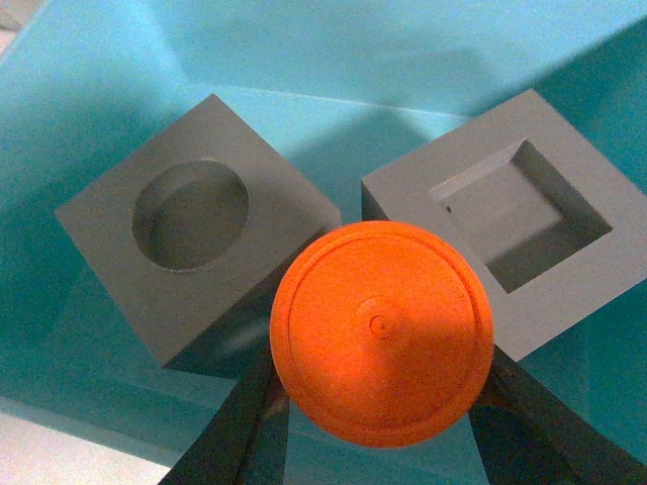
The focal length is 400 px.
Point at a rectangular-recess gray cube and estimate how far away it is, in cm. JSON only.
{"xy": [513, 187], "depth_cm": 17.3}
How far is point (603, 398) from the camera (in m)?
0.19
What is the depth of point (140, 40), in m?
0.26
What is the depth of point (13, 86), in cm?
19.6
